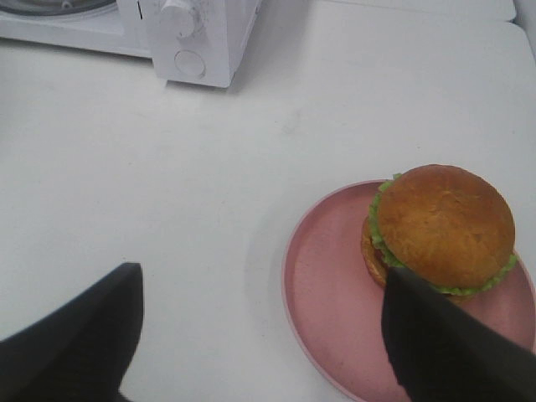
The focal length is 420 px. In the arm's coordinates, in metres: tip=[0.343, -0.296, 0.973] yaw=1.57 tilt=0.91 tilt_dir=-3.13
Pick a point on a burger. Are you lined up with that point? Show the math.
Burger: at (441, 227)
Going straight down, the gripper lands at: (265, 388)
Offset right in the image ≈ 0.126 m
Offset up in the image ≈ 0.094 m
Image right, in the arm's axes = (cos(yaw), sin(yaw)) = (cos(1.57), sin(1.57)) = (0.001, 1.000)
Image up, in the arm's axes = (-sin(yaw), cos(yaw)) = (-1.000, 0.001)
Move = offset right · image right + offset up · image up = 0.126 · (0.001, 1.000) + 0.094 · (-1.000, 0.001) = (-0.094, 0.126) m
Goal = tip + move = (0.343, -0.296) + (-0.094, 0.126) = (0.249, -0.170) m
Distance to move = √((-0.094)² + 0.126²) = 0.157 m
Lined up (within 0.02 m)? 0.157 ≥ 0.02, so no
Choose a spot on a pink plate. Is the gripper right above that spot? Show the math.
Pink plate: at (335, 293)
Going straight down, the gripper lands at: (265, 388)
Offset right in the image ≈ 0.062 m
Offset up in the image ≈ 0.074 m
Image right, in the arm's axes = (cos(yaw), sin(yaw)) = (cos(1.57), sin(1.57)) = (0.001, 1.000)
Image up, in the arm's axes = (-sin(yaw), cos(yaw)) = (-1.000, 0.001)
Move = offset right · image right + offset up · image up = 0.062 · (0.001, 1.000) + 0.074 · (-1.000, 0.001) = (-0.074, 0.062) m
Goal = tip + move = (0.343, -0.296) + (-0.074, 0.062) = (0.269, -0.234) m
Distance to move = √((-0.074)² + 0.062²) = 0.097 m
Lined up (within 0.02 m)? 0.097 ≥ 0.02, so no
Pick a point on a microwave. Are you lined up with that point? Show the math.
Microwave: at (201, 42)
Going straight down, the gripper lands at: (265, 388)
Offset right in the image ≈ -0.070 m
Offset up in the image ≈ 0.341 m
Image right, in the arm's axes = (cos(yaw), sin(yaw)) = (cos(1.57), sin(1.57)) = (0.001, 1.000)
Image up, in the arm's axes = (-sin(yaw), cos(yaw)) = (-1.000, 0.001)
Move = offset right · image right + offset up · image up = -0.070 · (0.001, 1.000) + 0.341 · (-1.000, 0.001) = (-0.341, -0.070) m
Goal = tip + move = (0.343, -0.296) + (-0.341, -0.070) = (0.002, -0.366) m
Distance to move = √((-0.341)² + (-0.070)²) = 0.348 m
Lined up (within 0.02 m)? 0.348 ≥ 0.02, so no
